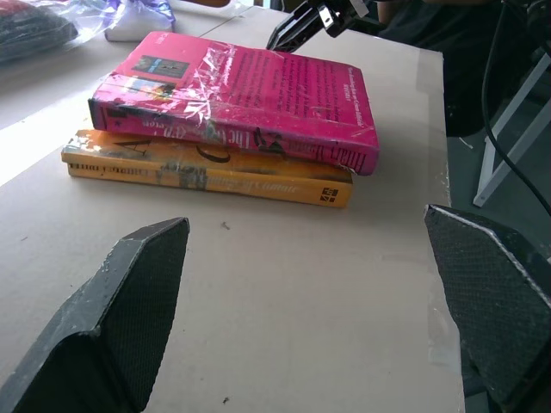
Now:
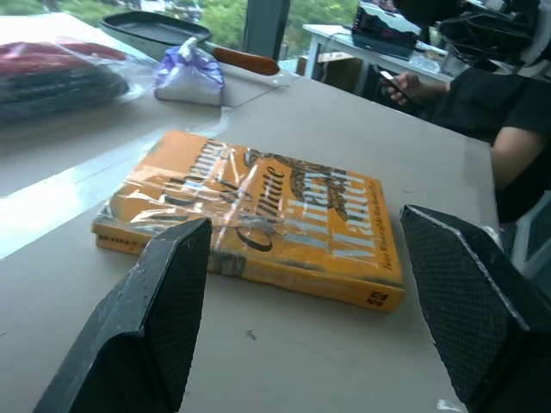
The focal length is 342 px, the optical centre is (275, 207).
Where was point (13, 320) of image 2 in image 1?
[7, 239]
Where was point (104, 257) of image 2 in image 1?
[77, 185]
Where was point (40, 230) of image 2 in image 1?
[15, 168]
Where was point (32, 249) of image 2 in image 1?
[11, 184]
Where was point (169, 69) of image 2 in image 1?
[114, 7]
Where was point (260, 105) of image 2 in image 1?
[215, 38]
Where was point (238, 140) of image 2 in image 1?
hidden
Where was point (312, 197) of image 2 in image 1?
hidden
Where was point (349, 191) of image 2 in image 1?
hidden
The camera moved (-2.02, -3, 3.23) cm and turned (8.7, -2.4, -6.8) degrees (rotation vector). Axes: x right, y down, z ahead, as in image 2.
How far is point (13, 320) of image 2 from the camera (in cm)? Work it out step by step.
Same point in image 1: (7, 239)
Lens distortion: small
Corrected for the turn = (7, 239) rotated by (-8.7, 2.4, 6.8) degrees = (20, 259)
Disparity in y = 259 - 320 = -61 px
Pixels from centre = 259 - 207 = 52 px
Depth = (focal length * move down - pixels from centre * move ahead) / disparity = (342 * (-3) - 52 * 3.23) / (-61) = (-1026 - 167.96) / (-61) = -1193.96 / (-61) = 19.6 cm
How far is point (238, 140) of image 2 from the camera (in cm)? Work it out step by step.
Same point in image 1: hidden, so can't triangulate
Estimated depth: about 42.8 cm
